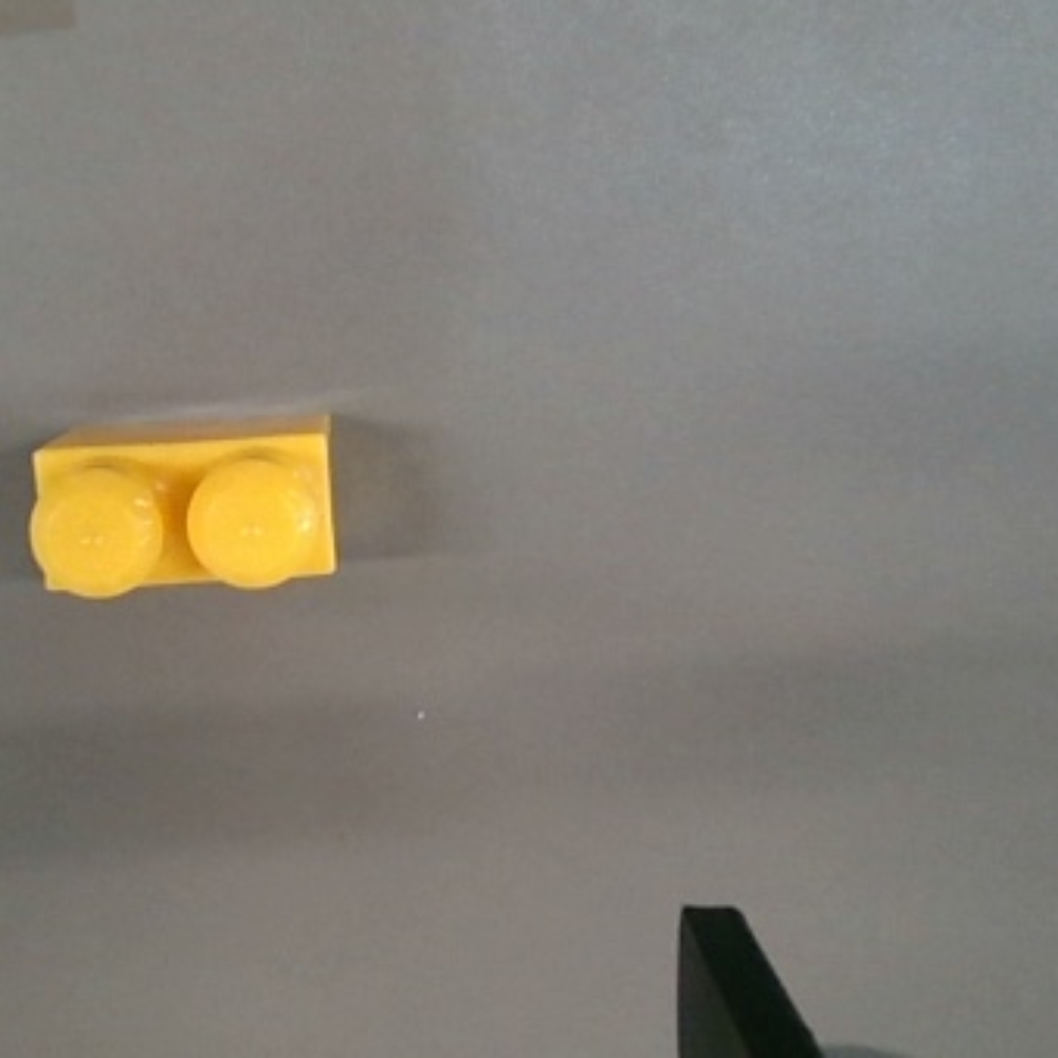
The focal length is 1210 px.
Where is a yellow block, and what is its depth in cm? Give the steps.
Pixel: (154, 504)
Opposite edges: (34, 516), (330, 501)
Span in pixels = √((330 − 34)² + (516 − 501)²) = 296 px
True span ≈ 6.0 cm
Distance from the camera = focal length × true span ÷ span in pixels = 1210 × 6.0 ÷ 296 = 24.5 cm
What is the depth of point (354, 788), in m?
0.309
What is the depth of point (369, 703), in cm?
30.5
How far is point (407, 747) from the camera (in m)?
0.308
